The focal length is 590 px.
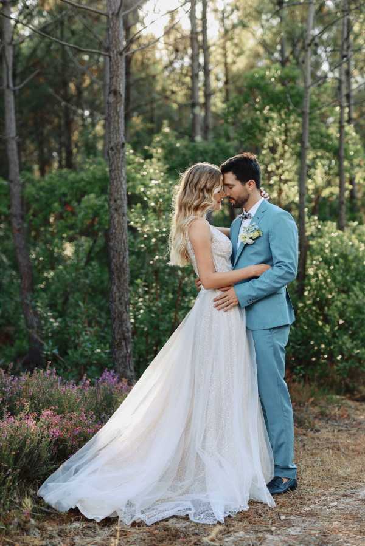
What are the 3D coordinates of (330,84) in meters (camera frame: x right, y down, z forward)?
(2.81, -3.58, 11.27)

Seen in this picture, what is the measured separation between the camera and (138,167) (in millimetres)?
9219

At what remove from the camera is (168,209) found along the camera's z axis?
322 inches

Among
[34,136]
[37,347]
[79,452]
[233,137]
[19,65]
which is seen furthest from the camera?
[34,136]

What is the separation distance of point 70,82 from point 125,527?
1895 centimetres

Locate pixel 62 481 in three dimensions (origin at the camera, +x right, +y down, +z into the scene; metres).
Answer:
(-0.81, 1.41, 4.01)

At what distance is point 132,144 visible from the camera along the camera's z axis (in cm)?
1714

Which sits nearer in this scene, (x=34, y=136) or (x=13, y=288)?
(x=13, y=288)

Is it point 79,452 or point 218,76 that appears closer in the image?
point 79,452

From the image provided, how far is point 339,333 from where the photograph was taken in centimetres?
801

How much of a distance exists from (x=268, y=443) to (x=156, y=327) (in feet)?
12.9

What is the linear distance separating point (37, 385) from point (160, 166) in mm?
4331

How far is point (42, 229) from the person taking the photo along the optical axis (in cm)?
1149

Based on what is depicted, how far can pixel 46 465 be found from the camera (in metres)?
4.30

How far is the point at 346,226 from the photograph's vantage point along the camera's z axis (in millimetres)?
11195

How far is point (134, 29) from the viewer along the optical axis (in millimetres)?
16781

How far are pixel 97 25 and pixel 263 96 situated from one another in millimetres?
8765

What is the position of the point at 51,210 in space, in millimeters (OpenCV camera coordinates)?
(-2396, -1145, 10867)

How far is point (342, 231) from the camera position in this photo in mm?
9633

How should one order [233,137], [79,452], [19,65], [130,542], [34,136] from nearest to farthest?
[130,542]
[79,452]
[233,137]
[19,65]
[34,136]

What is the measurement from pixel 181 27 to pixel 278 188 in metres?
7.44

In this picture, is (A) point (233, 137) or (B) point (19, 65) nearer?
(A) point (233, 137)

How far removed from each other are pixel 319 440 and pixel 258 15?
8656 mm
